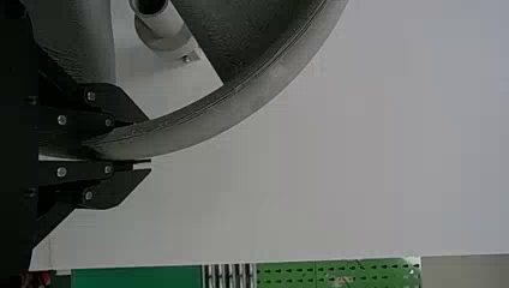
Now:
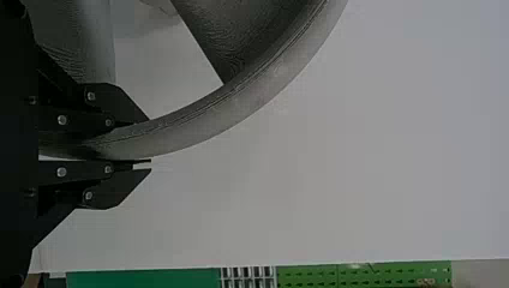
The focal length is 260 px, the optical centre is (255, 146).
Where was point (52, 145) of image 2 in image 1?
on the gripper
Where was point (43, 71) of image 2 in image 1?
on the gripper
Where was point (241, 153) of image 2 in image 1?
[226, 169]
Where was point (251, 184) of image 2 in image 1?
[233, 194]
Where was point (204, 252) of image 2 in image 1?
[193, 251]
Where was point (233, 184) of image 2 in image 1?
[218, 194]
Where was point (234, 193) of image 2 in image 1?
[219, 202]
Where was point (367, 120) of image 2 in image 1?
[324, 146]
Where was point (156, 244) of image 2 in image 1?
[152, 244]
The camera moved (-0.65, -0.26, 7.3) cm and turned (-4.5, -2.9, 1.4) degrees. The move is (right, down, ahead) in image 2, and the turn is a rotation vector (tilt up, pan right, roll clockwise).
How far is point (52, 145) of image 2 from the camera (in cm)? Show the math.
In image 1: it moves with the camera, so can't triangulate
Depth by eye: about 11.1 cm
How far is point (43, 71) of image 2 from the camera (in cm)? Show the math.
In image 1: it moves with the camera, so can't triangulate
Depth by eye: about 9.3 cm
